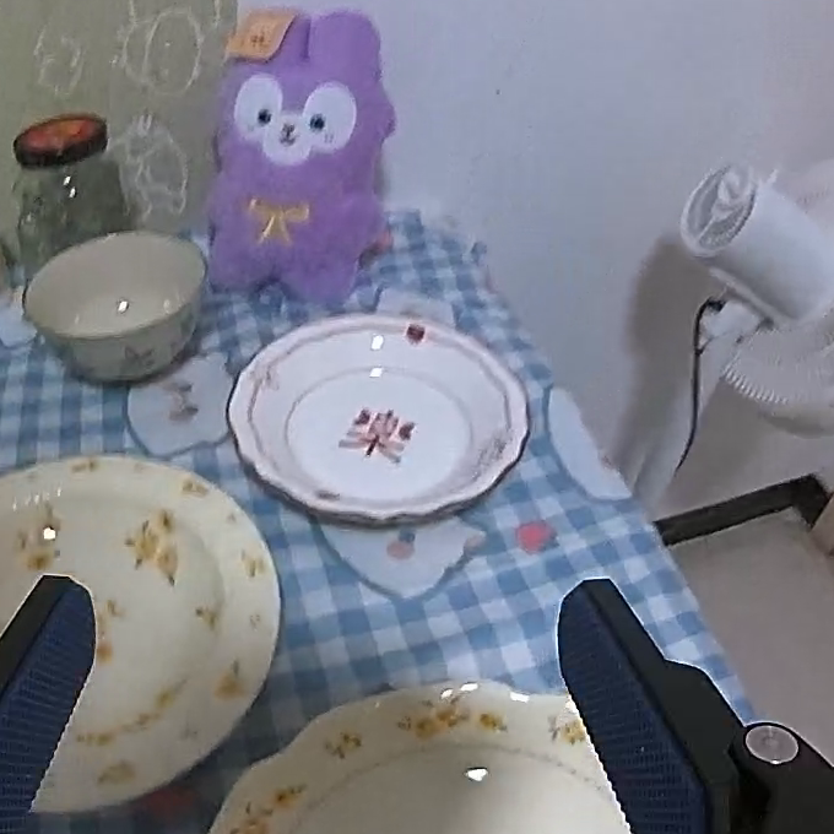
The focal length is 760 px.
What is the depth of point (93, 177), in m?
0.52
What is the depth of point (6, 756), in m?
0.08
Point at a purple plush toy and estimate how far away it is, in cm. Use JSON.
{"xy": [306, 117], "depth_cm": 51.9}
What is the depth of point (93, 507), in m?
0.40
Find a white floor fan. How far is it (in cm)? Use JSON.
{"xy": [830, 261], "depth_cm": 57.8}
